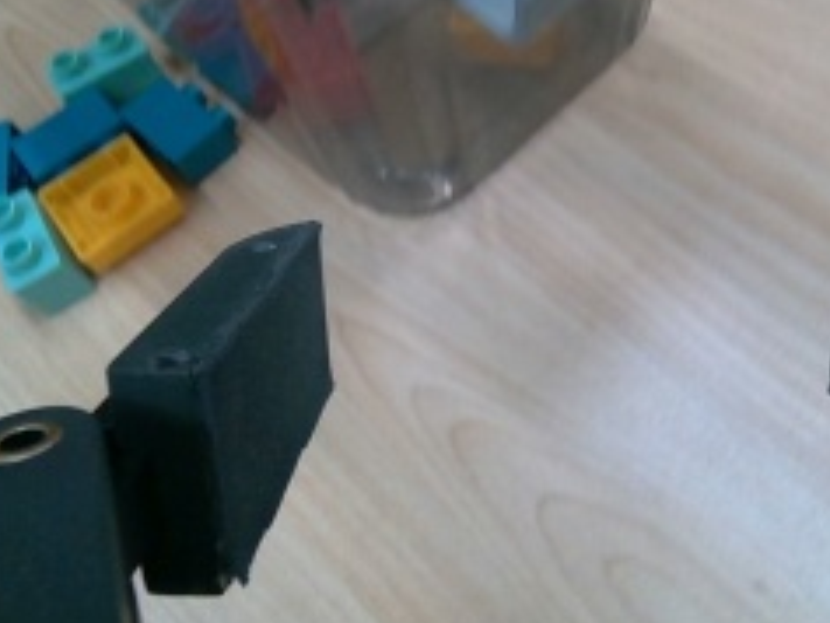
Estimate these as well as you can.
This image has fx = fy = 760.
[INFO] breadth of the orange block at pixel (x=110, y=201): 3.1 centimeters
[INFO] the orange block at pixel (x=110, y=201) z distance from camera: 23.4 centimeters
